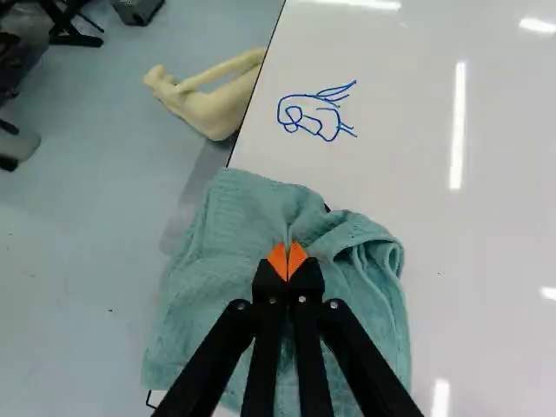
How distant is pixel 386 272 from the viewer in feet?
0.55

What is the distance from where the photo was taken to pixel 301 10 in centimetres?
30.0

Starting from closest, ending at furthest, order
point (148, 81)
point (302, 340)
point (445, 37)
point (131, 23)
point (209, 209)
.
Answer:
1. point (302, 340)
2. point (209, 209)
3. point (445, 37)
4. point (148, 81)
5. point (131, 23)

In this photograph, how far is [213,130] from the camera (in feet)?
3.36

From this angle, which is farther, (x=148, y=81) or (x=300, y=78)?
(x=148, y=81)

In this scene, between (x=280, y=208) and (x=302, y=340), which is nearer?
(x=302, y=340)

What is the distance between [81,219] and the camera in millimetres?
1102

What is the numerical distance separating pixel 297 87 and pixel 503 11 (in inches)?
13.73

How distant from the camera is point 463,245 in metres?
0.19

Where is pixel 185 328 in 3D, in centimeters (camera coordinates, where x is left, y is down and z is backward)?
(8.2, 9.1, -16.7)

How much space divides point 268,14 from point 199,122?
3.662ft

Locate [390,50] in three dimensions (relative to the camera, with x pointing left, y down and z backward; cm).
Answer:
(-13.8, -22.0, -27.0)

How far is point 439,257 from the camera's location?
0.613 ft

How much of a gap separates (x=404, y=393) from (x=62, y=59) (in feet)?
8.82

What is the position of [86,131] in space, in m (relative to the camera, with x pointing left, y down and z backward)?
(1.275, -0.541, -1.288)

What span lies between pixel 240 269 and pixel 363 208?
0.13m

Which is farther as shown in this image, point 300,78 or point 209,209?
point 300,78

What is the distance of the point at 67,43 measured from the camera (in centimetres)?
158.4

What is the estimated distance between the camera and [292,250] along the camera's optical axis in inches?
6.43

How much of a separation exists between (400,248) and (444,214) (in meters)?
0.07

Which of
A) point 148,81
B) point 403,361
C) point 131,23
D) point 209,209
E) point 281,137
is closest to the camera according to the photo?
point 403,361

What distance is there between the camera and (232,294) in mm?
168

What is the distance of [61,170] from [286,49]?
5.410ft
